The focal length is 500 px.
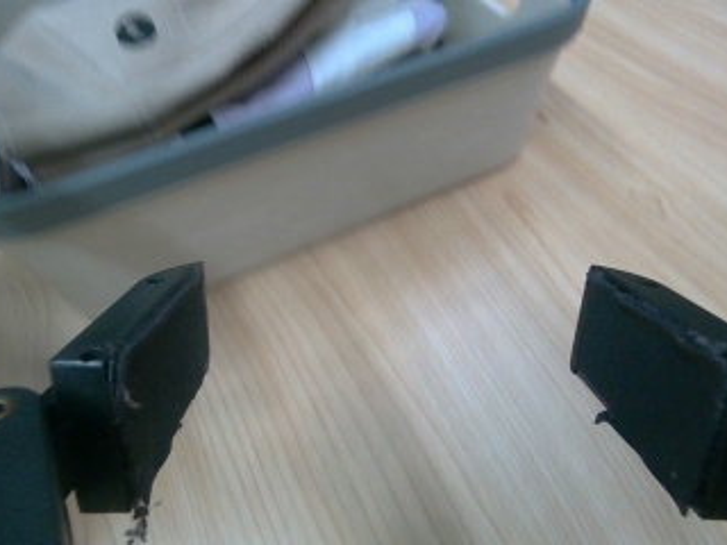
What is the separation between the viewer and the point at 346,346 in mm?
212

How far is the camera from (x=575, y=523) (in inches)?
6.78

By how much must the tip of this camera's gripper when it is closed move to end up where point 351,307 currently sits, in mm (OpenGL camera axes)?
(-10, -9, -110)

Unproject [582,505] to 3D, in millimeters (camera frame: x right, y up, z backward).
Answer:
(76, -82, -175)

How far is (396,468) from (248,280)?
107 mm

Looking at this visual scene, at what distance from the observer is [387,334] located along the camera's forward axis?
21.4 cm

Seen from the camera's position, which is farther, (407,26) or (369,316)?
(407,26)

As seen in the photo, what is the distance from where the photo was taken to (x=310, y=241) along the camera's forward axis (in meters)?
0.235

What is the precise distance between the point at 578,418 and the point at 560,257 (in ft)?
0.251

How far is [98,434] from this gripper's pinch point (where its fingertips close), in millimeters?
65

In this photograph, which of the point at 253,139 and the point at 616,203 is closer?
the point at 253,139

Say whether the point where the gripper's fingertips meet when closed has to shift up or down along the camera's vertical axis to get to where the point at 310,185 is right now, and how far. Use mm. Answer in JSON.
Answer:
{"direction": "up", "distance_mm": 42}

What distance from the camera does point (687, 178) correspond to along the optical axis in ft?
0.853

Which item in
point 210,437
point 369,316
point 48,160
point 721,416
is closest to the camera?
point 721,416

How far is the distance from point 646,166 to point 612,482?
6.61 inches

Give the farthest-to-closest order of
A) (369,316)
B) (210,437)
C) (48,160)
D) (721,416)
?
(369,316), (210,437), (48,160), (721,416)

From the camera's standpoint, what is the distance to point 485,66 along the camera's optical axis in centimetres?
19.1

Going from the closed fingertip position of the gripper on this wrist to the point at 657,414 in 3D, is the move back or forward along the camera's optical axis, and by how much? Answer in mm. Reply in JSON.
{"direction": "back", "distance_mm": 37}

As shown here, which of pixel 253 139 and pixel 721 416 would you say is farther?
pixel 253 139

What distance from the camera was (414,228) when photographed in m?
0.247

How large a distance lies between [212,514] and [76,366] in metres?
0.140

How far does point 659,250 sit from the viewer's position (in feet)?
0.772

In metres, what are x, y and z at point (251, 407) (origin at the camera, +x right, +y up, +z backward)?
(-0.046, -0.055, -0.198)

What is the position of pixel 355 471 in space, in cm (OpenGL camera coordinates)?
(-0.3, -7.4, -18.3)

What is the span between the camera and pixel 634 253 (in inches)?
9.24

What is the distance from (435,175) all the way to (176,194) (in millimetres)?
123

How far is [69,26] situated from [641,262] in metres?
0.266
